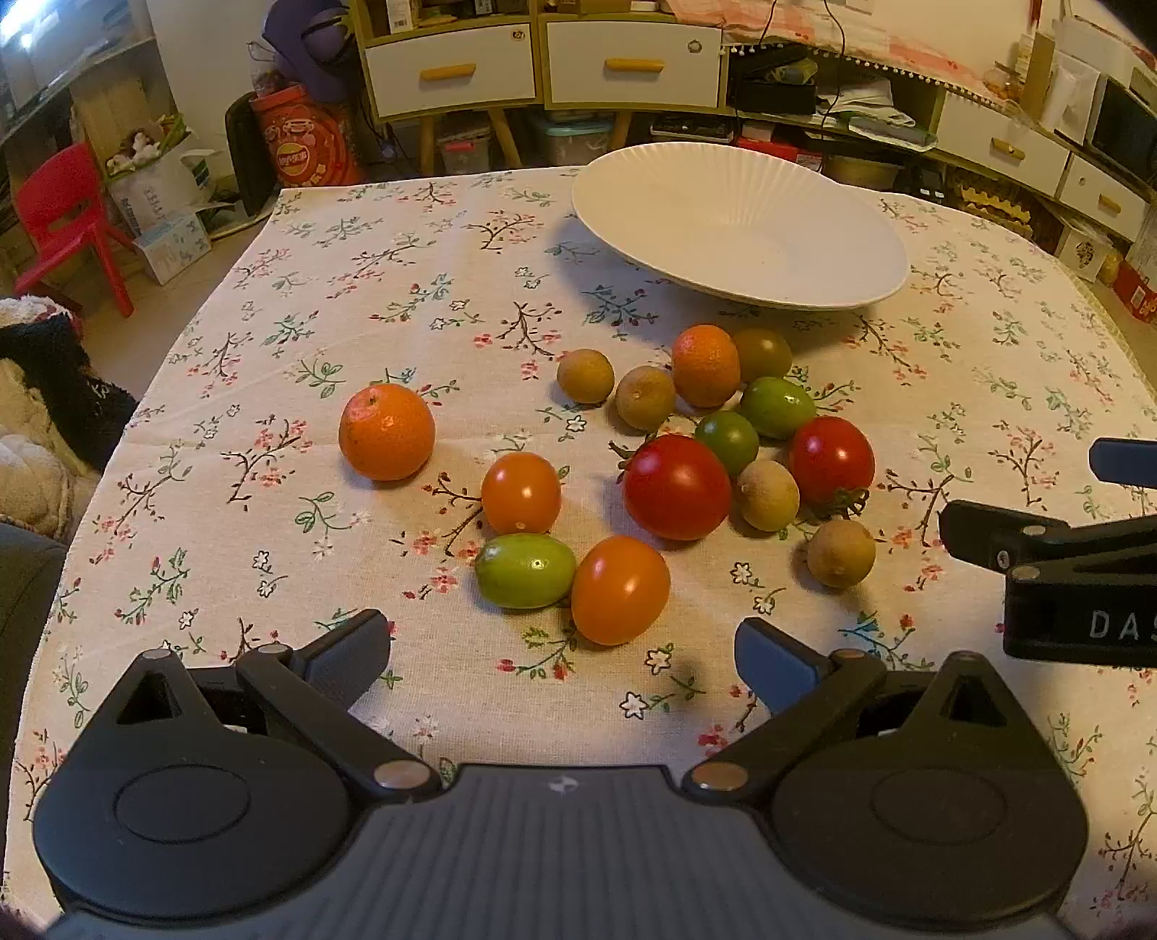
the orange tomato near x=620, y=588 - width (millimeters): 31
depth reading for the red tomato near x=677, y=487 (millimeters): 184
width of the red tomato near x=677, y=487 (millimeters): 39
measured depth of the orange tomato near x=620, y=588 (millimeters): 168
distance camera to the floral cloth (millimeters): 214
